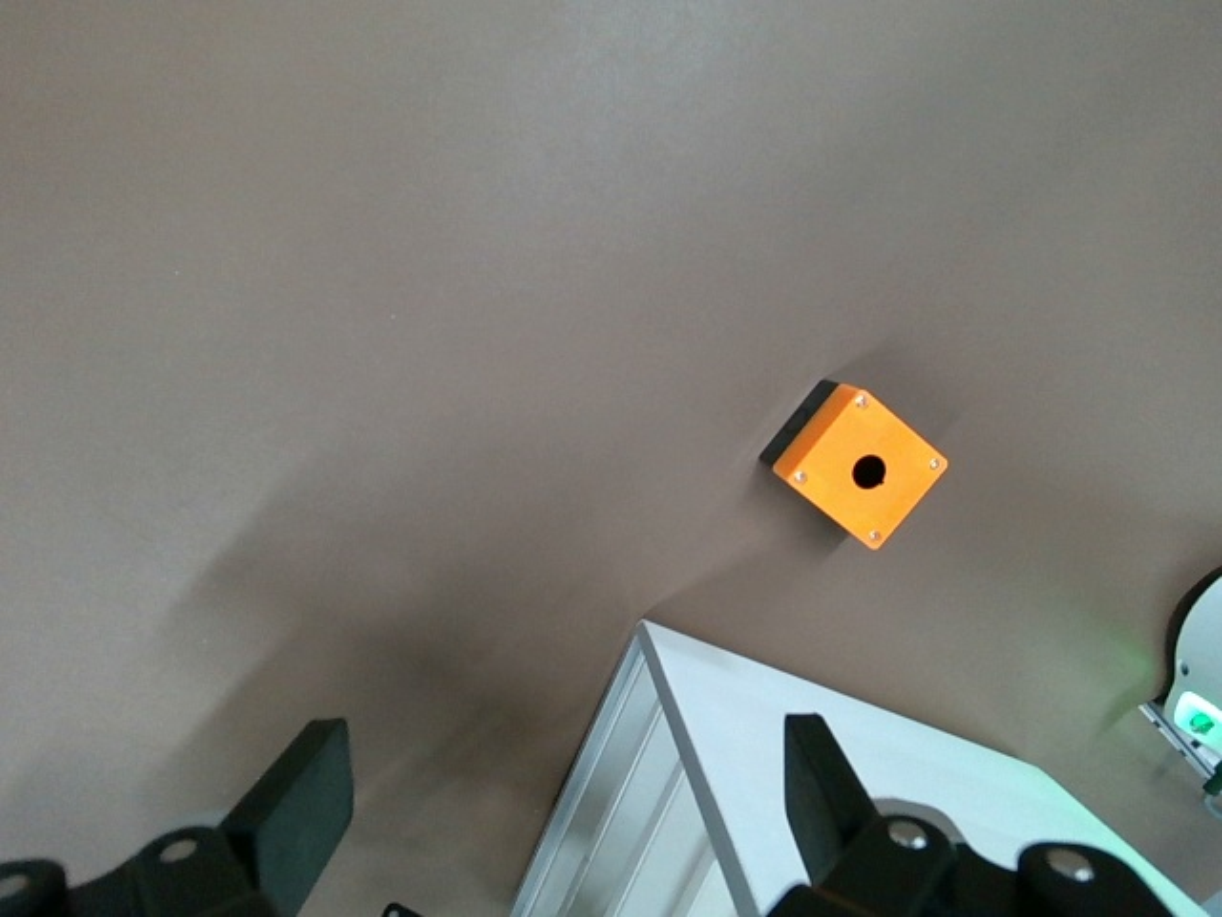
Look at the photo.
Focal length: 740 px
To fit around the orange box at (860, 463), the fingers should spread 9 cm.
